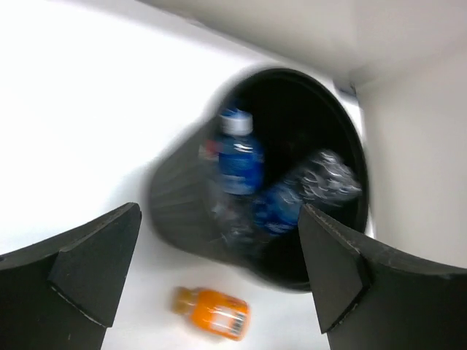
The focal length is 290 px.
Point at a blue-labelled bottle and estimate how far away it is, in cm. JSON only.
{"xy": [241, 151], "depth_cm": 37.7}
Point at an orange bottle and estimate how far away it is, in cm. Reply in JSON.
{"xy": [220, 313], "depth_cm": 44.3}
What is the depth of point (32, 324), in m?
0.071
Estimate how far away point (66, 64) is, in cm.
43.5
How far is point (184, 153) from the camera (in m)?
0.281
